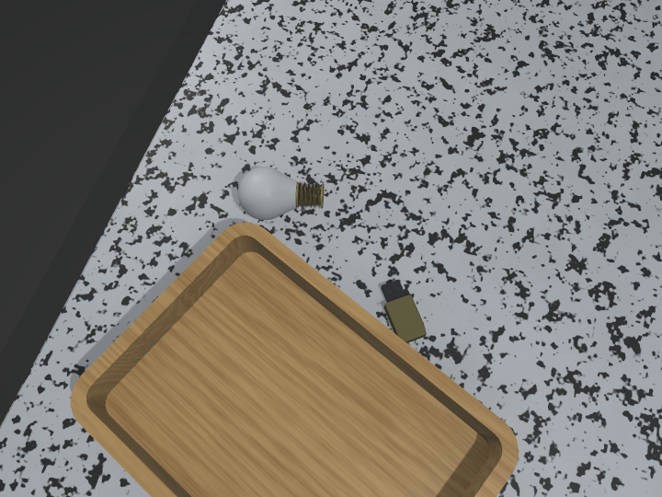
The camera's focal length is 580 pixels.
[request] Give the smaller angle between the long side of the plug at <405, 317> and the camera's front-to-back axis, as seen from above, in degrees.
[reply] 19
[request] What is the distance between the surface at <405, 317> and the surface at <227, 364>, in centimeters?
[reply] 10.9
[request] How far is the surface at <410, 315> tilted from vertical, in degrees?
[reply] 90
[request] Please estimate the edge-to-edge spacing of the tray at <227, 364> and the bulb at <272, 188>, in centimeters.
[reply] 1.2
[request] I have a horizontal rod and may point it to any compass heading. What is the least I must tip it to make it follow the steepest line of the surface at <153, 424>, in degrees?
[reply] 0
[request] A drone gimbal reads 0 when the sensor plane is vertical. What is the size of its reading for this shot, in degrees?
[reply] 69
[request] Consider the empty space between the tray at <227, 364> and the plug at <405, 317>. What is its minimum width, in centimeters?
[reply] 0.5
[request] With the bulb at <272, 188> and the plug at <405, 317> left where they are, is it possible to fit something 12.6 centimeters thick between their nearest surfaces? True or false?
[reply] false
